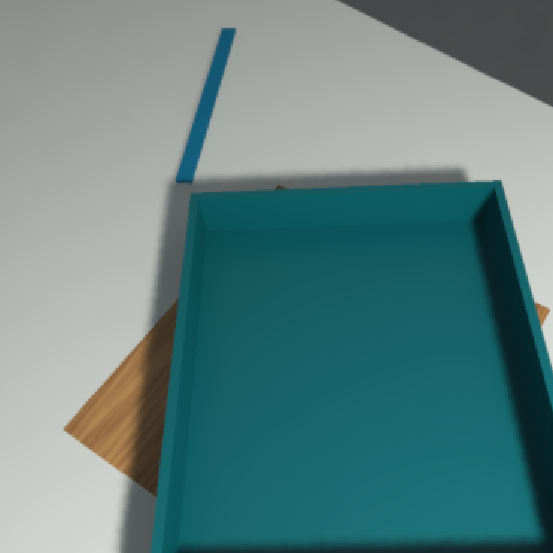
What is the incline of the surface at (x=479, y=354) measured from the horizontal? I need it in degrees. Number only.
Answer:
0
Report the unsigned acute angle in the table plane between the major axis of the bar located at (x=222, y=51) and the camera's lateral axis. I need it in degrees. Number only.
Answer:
82
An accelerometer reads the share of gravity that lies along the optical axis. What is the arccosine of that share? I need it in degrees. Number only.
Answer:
35
